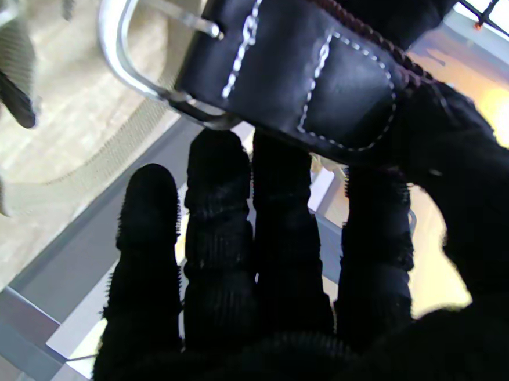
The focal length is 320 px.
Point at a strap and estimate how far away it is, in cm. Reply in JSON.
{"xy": [293, 72], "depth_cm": 7.6}
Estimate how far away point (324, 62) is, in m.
0.078
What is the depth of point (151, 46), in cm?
32.9
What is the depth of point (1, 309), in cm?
37.1
